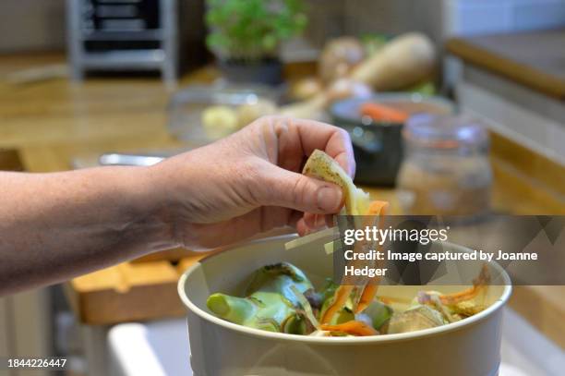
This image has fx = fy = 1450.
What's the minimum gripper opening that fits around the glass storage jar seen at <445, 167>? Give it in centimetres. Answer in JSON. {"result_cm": 12}
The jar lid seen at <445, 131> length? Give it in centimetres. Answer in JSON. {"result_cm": 11}
